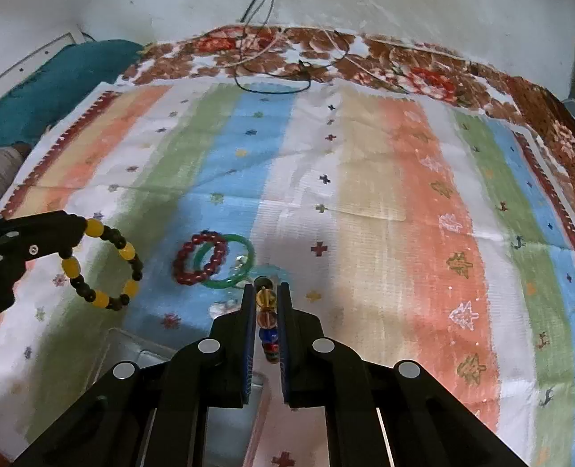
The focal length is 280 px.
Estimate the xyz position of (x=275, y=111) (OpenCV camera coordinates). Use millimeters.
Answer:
(-20, -238, 502)

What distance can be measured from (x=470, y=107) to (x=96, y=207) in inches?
34.46

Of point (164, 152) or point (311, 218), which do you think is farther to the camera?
point (164, 152)

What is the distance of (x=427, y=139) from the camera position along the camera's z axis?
46.4 cm

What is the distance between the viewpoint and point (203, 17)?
2.322 feet

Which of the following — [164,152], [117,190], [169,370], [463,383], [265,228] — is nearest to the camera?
[169,370]

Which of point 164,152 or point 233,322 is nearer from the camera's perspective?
point 233,322

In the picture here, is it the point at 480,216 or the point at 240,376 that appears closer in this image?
the point at 240,376

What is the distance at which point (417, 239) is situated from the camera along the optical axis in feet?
1.056

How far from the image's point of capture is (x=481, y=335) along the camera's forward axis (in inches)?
9.62

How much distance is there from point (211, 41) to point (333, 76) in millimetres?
460

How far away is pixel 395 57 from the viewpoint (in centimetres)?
63.6

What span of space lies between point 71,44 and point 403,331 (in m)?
1.412

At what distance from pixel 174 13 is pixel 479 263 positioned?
3.704 ft

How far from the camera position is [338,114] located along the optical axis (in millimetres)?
496

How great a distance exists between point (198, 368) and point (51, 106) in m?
0.852

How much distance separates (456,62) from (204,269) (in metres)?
0.952

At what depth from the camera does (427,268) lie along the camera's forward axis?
29.8 centimetres

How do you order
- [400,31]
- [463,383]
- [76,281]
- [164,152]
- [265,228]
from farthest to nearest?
1. [400,31]
2. [164,152]
3. [265,228]
4. [463,383]
5. [76,281]

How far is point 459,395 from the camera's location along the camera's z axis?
0.673 feet

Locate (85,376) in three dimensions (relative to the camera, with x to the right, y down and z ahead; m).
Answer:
(-0.210, 0.155, 0.203)

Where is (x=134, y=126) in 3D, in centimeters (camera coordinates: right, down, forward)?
(-32.8, -23.2, 49.5)

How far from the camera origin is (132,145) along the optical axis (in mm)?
450
